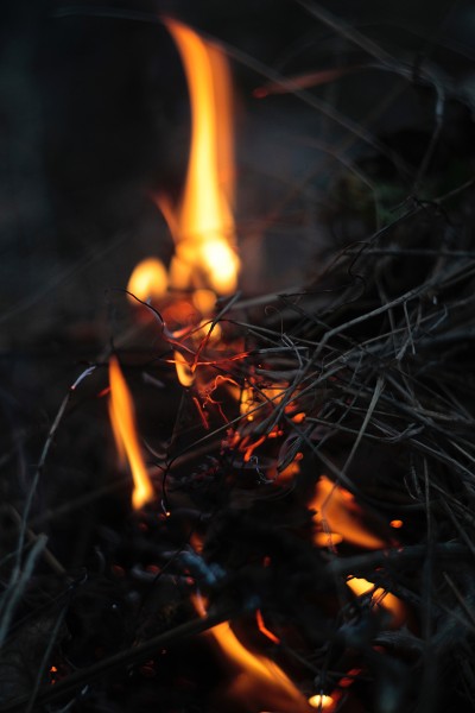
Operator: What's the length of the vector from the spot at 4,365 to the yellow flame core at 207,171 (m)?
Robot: roughly 0.110 m
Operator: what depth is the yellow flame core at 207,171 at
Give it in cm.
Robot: roughly 42.3 cm
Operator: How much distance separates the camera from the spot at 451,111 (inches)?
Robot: roughly 14.1 in
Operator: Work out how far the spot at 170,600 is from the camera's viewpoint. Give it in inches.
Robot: roughly 11.3 in
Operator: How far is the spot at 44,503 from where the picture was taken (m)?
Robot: roughly 0.333 m
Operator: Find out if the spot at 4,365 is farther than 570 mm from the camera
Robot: no
